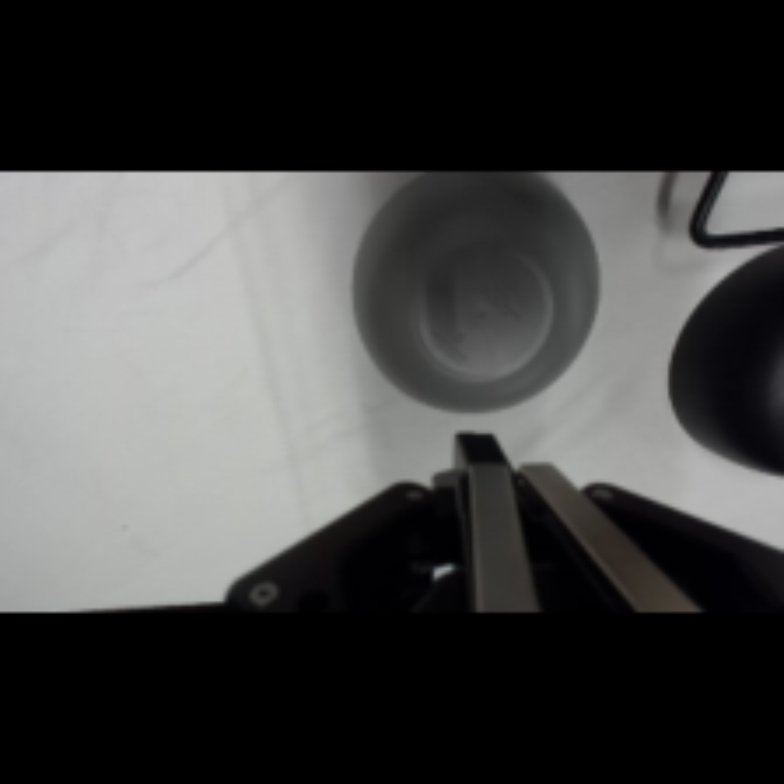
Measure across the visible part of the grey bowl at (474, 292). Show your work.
Actual size ≈ 15.6 cm
Edges: (355, 292), (596, 292)
Apparent size = 596 − 355 = 241 px
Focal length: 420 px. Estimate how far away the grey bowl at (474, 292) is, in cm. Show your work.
Depth = focal length × actual size ÷ apparent size = 420 × 15.6 ÷ 241 = 27.2 cm
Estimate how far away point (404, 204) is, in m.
0.268
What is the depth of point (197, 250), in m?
0.311
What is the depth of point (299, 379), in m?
0.345
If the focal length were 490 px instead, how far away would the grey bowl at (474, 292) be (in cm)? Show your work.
Depth = focal length × actual size ÷ apparent size = 490 × 15.6 ÷ 241 = 31.7 cm
